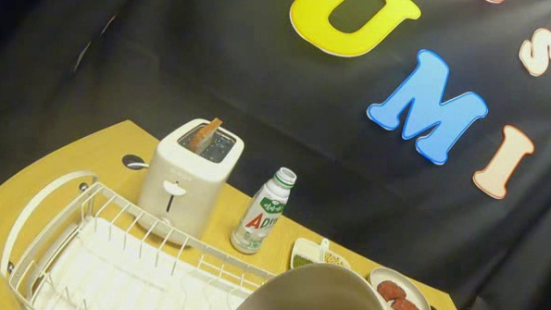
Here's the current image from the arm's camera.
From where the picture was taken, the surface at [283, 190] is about 505mm away.
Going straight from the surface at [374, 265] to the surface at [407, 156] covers 391mm.
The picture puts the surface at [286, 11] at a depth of 763mm.
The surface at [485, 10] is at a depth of 705mm.
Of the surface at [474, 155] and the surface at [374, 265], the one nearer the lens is the surface at [374, 265].
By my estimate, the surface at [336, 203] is 918mm from the camera.
